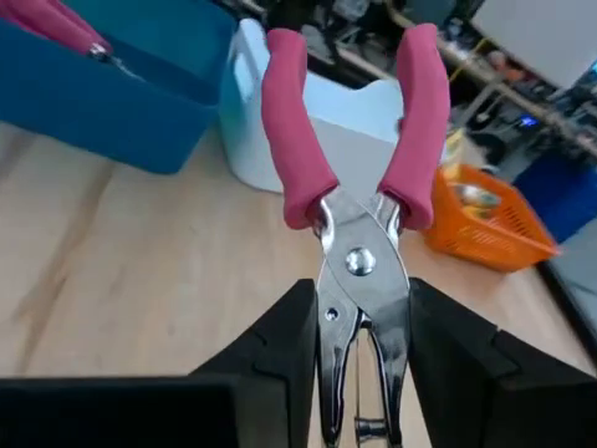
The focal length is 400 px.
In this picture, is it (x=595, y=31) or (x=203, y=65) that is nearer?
(x=203, y=65)

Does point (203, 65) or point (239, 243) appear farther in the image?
point (203, 65)

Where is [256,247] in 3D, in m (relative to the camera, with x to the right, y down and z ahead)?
(-0.029, 0.016, 0.288)

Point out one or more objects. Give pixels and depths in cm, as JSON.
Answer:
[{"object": "red handles", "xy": [294, 138], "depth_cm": 11.7}]

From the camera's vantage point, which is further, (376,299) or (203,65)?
(203,65)

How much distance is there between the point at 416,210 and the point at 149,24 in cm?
36.1

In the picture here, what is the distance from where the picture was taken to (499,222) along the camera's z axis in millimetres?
493

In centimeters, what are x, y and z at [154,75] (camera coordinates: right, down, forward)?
(-13.0, -13.5, 37.2)

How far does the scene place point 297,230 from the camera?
1.058 ft

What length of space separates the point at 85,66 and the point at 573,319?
0.520 m

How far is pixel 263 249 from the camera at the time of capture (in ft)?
0.948

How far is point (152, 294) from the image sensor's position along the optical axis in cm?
22.4

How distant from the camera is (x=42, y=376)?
0.173 meters

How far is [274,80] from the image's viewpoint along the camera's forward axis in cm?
13.0

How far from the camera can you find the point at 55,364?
0.179 m

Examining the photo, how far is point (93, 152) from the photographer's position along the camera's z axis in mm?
273

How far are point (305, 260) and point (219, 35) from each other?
0.770 ft

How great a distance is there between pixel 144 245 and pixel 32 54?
0.119m
